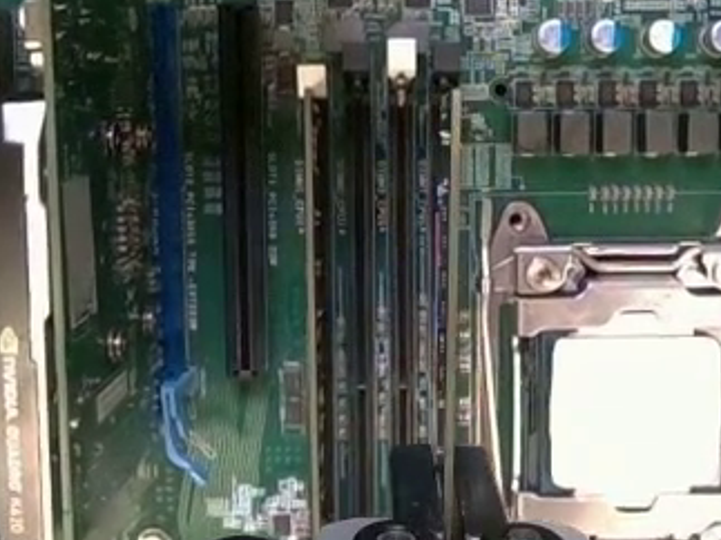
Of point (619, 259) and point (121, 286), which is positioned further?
point (619, 259)

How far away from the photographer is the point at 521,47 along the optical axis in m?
0.212

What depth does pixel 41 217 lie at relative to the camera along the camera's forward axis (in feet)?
0.491

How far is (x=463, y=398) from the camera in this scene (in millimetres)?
223

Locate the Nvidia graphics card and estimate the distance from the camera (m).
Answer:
(21, 326), 0.152 m

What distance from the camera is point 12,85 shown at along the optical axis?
212 mm

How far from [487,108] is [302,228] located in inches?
2.15

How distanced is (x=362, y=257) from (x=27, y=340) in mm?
87

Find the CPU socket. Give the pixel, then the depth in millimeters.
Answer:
(639, 407), 218 millimeters

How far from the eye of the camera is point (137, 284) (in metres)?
0.191

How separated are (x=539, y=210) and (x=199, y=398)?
0.098 m

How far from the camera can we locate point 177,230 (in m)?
0.220

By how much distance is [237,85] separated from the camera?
21.2 cm

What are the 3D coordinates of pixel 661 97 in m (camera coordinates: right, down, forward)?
(0.074, -0.043, 0.213)

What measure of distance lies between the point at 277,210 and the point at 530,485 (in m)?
0.093

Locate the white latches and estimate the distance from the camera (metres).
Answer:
(400, 61), 0.194 metres

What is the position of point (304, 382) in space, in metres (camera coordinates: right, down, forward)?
(-0.014, 0.028, 0.225)

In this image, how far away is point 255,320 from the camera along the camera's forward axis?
0.221m
